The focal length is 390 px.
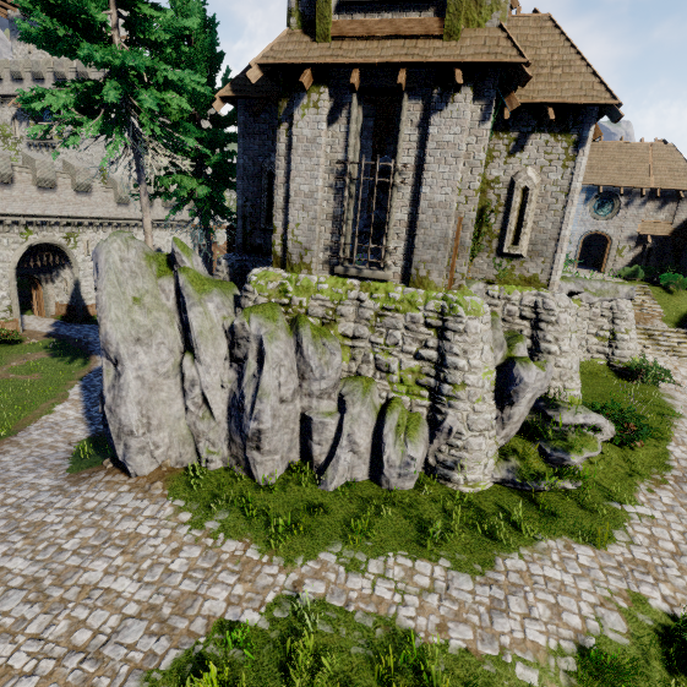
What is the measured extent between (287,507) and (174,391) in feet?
15.5

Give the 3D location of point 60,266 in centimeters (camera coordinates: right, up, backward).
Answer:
(-2338, 645, -3231)

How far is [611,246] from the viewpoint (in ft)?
90.3

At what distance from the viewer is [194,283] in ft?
39.0

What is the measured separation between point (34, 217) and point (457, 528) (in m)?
33.5

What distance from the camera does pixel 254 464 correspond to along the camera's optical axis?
1043 centimetres

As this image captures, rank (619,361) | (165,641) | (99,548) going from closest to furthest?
(165,641)
(99,548)
(619,361)

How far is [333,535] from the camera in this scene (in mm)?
9140

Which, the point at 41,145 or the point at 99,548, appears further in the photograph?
the point at 41,145

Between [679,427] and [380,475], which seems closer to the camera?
[380,475]

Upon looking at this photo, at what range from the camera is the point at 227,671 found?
621cm

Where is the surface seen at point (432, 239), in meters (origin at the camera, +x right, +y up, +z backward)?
(2.49, 2.91, -10.74)

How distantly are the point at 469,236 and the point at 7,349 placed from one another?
29465 millimetres

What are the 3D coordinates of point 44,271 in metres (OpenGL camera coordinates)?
(-24.53, 6.00, -32.13)

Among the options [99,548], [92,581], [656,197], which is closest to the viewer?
[92,581]

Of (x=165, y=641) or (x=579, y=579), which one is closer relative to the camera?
(x=165, y=641)

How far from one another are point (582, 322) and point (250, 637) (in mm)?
18498

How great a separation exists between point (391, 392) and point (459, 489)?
125 inches

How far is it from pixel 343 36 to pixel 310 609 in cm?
1333

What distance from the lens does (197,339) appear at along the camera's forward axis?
36.8 ft

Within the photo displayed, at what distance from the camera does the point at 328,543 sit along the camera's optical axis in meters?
8.94

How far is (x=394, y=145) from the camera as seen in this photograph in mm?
10598

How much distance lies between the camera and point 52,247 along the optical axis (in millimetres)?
31077
